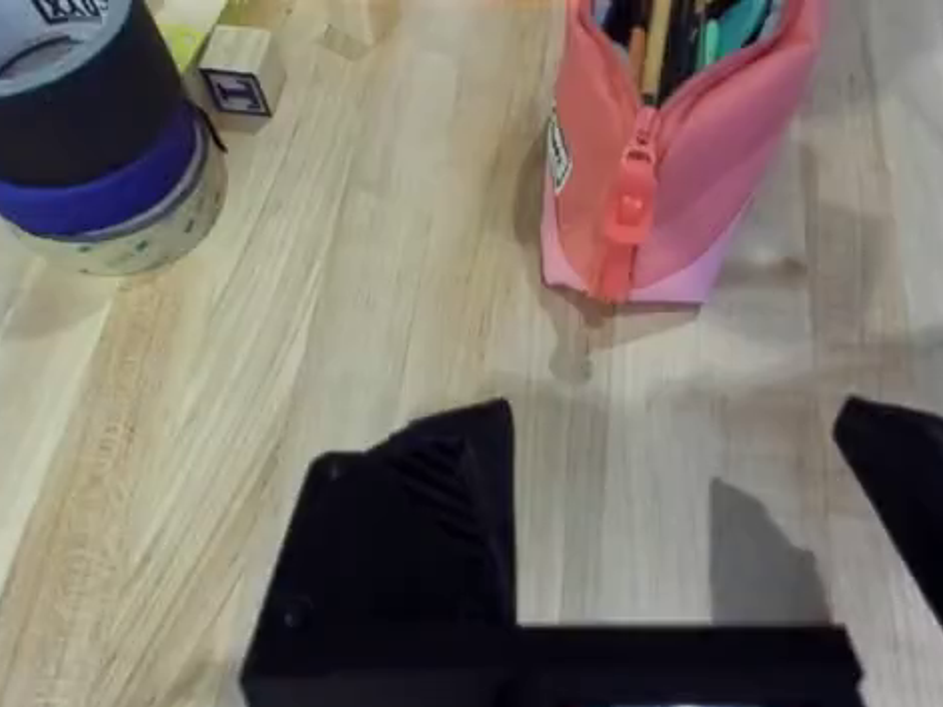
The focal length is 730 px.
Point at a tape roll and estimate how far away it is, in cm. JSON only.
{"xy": [39, 79], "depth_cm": 25.7}
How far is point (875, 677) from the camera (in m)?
0.275
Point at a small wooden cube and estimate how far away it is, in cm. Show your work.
Location: (243, 69)
Edge pixels: (203, 77), (283, 77)
Size in the image = 283 − 203 = 80 px
Actual size ≈ 3.9 cm
Distance = focal length × actual size / size in the image = 730 × 3.9 / 80 = 35.6 cm
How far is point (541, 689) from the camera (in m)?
0.092
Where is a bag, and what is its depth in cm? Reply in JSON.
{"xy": [657, 169], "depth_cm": 27.0}
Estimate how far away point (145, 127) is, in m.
0.298
